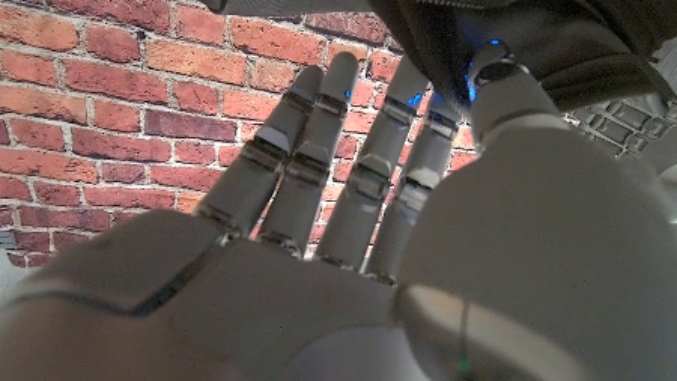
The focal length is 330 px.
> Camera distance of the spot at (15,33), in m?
0.64 m
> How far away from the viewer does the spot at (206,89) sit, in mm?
738 mm
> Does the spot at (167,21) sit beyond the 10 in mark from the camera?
Yes
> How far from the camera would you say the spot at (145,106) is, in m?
0.74 m
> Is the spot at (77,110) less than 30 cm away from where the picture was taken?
No
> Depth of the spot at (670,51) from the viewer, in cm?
148 cm
